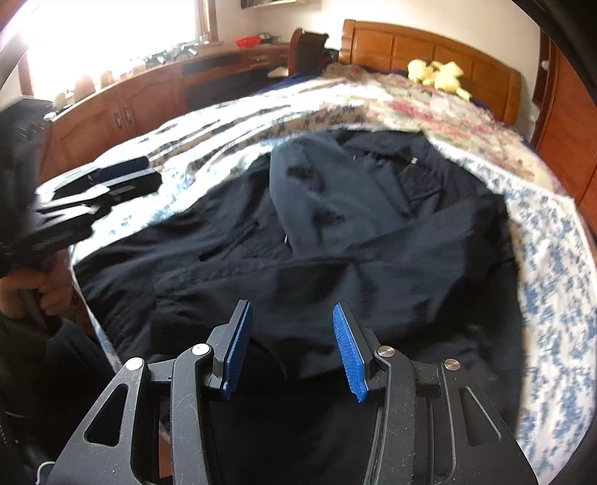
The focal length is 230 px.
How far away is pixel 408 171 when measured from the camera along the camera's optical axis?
35.5 cm

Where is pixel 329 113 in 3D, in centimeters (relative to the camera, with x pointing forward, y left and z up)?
(53.0, -9.7, 35.3)

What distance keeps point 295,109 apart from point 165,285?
0.659m

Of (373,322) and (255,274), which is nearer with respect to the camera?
(373,322)

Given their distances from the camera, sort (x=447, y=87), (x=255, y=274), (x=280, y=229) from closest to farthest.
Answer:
(x=255, y=274) < (x=280, y=229) < (x=447, y=87)

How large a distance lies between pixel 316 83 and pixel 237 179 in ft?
3.204

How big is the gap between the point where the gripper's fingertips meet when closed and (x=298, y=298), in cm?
5.2

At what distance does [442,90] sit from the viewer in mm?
982

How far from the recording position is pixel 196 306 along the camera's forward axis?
17.1 cm

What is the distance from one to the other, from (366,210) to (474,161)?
0.465 meters

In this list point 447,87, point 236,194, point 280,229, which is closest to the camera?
point 280,229

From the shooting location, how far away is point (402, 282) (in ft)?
0.554

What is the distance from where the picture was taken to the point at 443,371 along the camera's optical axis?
0.060 meters

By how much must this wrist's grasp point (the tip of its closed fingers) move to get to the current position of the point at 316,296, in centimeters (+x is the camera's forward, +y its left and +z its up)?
(5.4, -1.8, -0.3)

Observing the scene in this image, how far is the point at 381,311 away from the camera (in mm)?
160

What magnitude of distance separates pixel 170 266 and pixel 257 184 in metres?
0.174

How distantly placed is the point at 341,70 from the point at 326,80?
311mm

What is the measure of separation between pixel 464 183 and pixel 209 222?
1.445 feet

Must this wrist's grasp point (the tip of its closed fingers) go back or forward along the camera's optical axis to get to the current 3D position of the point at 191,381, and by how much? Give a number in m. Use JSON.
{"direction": "back", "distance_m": 0.071}

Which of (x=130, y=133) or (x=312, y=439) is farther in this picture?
(x=130, y=133)

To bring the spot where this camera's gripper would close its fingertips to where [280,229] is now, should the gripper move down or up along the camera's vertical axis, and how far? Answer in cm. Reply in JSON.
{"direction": "up", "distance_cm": 5.8}

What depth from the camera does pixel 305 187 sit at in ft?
0.990

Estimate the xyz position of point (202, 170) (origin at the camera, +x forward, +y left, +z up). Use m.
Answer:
(0.389, 0.169, 0.143)

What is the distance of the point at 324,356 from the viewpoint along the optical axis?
154 mm

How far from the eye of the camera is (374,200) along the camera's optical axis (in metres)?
0.290

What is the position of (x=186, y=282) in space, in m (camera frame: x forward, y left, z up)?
(0.184, 0.092, -0.031)
